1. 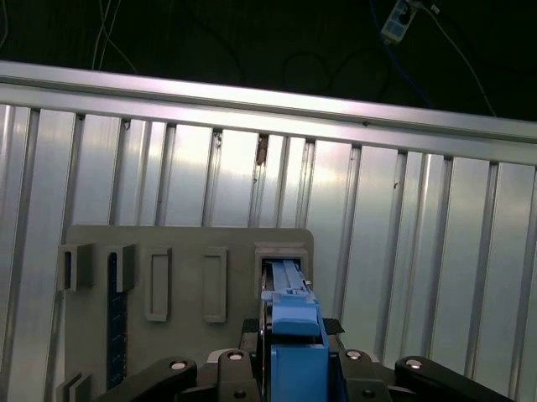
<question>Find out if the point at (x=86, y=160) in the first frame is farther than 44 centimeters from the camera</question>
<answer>nope</answer>
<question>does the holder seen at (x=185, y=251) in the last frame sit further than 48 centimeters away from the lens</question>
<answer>nope</answer>
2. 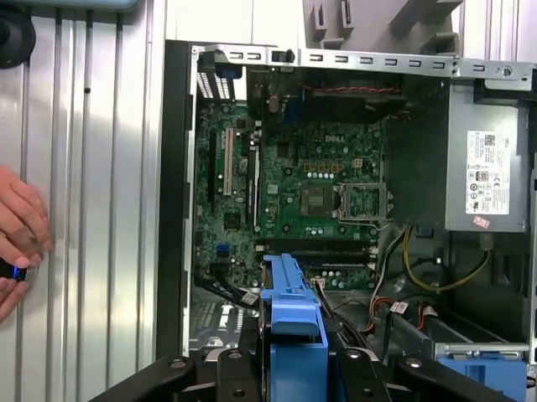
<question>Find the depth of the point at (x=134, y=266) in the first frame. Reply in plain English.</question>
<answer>27.3 centimeters, roughly.</answer>
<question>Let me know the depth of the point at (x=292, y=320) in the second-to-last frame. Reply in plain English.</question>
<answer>About 12.5 centimeters from the camera.</answer>
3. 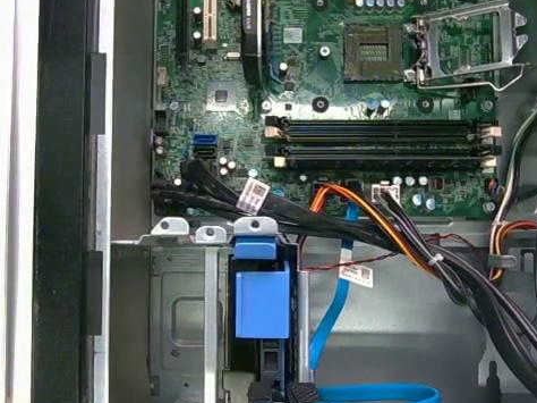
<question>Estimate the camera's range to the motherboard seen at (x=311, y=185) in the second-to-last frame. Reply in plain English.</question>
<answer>44.2 centimeters, roughly.</answer>
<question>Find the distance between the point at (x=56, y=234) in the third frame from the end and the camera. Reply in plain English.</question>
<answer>Approximately 28.6 centimeters.</answer>
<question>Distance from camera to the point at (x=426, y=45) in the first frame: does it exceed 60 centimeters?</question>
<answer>yep</answer>
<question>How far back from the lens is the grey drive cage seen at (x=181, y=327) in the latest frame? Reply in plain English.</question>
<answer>Depth: 32.2 centimeters.</answer>
